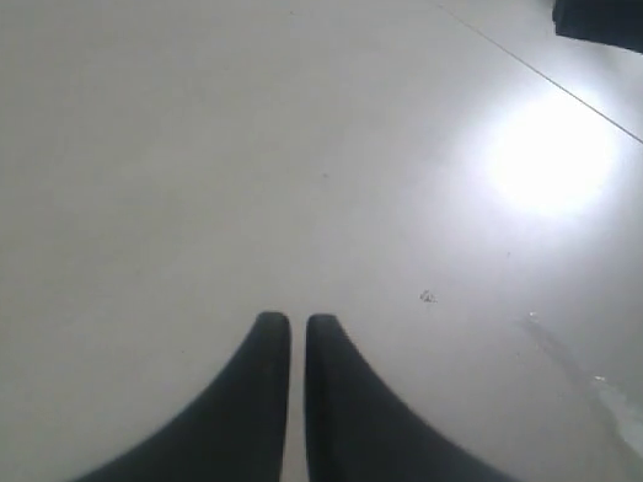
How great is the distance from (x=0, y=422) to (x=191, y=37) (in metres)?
0.382

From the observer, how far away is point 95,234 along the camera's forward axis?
1.143 ft

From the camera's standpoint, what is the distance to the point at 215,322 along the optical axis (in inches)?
13.36

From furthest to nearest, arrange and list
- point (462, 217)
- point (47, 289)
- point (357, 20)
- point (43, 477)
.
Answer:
point (357, 20)
point (462, 217)
point (47, 289)
point (43, 477)

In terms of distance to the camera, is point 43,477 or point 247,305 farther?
point 247,305

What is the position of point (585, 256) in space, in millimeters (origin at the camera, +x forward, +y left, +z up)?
(542, -232, -13)

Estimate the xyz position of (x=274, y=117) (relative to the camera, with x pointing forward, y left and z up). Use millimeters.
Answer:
(502, 39, 103)

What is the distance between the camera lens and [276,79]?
1.787ft

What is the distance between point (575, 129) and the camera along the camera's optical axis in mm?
734

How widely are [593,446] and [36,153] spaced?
0.391 metres

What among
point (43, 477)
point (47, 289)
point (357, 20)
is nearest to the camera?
point (43, 477)

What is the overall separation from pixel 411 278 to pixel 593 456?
0.154 m

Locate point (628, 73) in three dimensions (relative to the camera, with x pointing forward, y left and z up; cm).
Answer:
(96.9, -48.6, 26.6)

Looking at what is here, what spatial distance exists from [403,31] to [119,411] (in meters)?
0.599

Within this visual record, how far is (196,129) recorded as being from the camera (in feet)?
1.475

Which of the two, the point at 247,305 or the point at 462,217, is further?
the point at 462,217

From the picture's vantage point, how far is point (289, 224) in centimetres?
41.9

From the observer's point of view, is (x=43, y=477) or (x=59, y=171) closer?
(x=43, y=477)

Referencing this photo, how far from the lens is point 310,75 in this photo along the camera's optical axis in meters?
0.575

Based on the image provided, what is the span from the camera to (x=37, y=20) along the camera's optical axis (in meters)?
0.467

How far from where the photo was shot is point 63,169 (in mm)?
373
